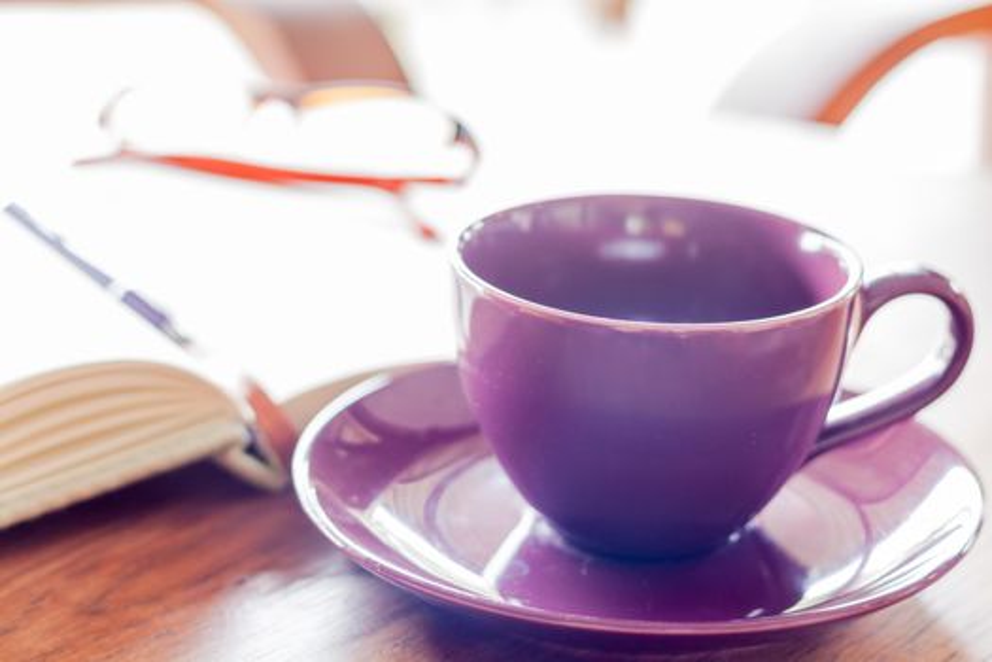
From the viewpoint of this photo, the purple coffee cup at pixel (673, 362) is 0.38 meters away.
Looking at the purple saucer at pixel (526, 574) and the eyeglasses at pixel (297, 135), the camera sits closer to the purple saucer.
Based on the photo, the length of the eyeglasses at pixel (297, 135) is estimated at 0.13 meters.
